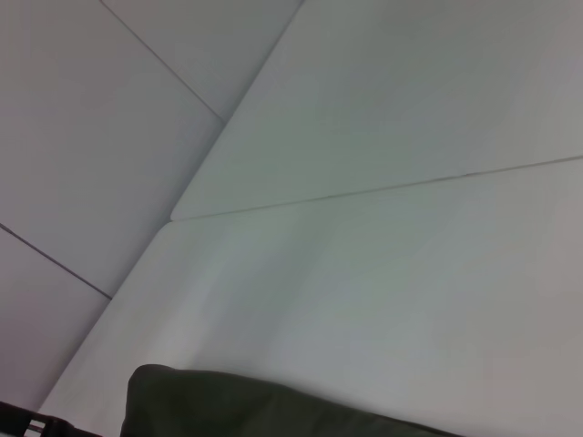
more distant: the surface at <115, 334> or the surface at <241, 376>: surface at <115, 334>
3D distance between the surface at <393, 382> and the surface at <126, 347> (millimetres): 473
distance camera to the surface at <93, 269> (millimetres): 912
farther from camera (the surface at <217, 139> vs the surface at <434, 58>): surface at <217, 139>
